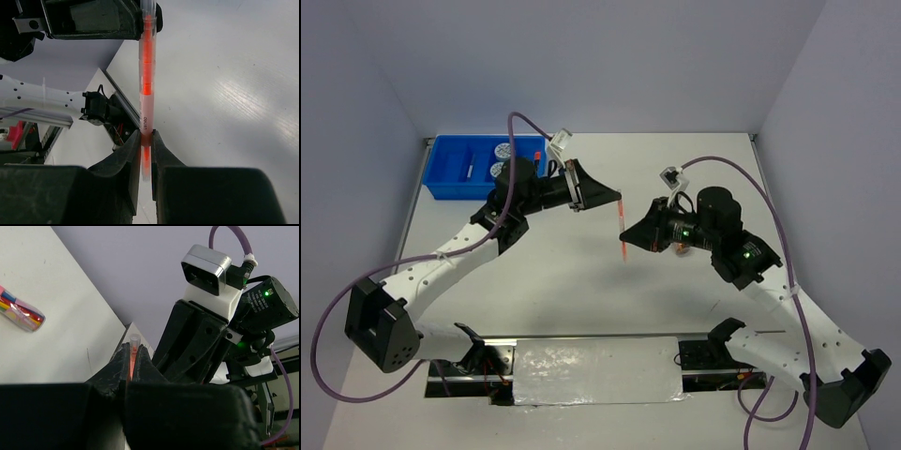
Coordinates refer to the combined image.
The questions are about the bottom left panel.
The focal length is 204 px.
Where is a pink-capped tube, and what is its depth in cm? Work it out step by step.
Location: (10, 305)
Edge pixels: (2, 313), (13, 296)
Span in the image = √((13 − 2)² + (313 − 296)²) = 20 px
Physical span ≈ 4.0 cm
Depth = focal length × physical span ÷ span in the image = 204 × 4.0 ÷ 20 = 40.8 cm
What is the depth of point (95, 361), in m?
0.579
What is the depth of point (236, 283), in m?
0.190
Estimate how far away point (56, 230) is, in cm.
66.3
